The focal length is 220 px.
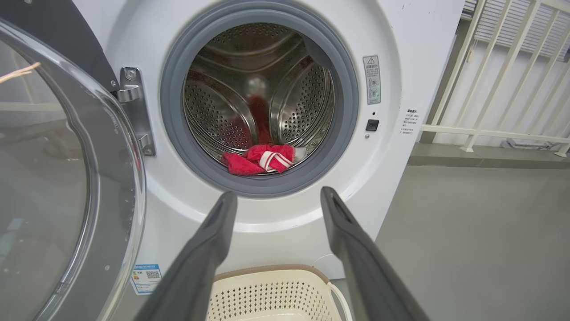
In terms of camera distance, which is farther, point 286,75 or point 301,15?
point 286,75

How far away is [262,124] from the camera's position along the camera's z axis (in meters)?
0.697

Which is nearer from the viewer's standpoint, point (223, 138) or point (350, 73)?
point (350, 73)

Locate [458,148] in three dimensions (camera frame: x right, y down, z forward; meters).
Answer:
(1.115, -0.039, 1.369)

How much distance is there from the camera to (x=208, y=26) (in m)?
0.280

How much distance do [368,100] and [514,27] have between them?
1.322 metres

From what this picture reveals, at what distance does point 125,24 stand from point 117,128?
6.65 inches

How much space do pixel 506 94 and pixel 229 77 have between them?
1.567m

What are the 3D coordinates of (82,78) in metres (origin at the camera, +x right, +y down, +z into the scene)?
(-0.141, -0.054, 0.146)

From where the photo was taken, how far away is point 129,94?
281 mm

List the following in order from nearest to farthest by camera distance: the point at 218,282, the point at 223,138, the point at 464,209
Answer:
the point at 218,282 → the point at 223,138 → the point at 464,209

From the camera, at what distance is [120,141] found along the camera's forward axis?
187 mm

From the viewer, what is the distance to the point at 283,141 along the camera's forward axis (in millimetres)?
711

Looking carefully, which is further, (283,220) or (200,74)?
(200,74)

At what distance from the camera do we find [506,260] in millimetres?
707

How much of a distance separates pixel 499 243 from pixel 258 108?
1015 mm

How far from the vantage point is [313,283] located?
45.6 cm

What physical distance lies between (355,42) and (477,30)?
118.5cm

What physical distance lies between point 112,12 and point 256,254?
464 millimetres

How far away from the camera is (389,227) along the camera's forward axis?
0.796 meters

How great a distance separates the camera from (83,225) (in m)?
0.223

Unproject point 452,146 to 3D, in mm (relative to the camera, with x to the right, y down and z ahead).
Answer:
(1110, -55, 1414)

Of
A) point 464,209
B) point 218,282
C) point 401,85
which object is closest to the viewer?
point 401,85
